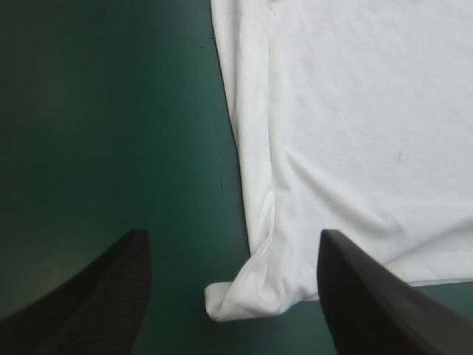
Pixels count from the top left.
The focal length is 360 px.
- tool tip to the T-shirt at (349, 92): 262 mm
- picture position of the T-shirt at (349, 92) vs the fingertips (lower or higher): higher
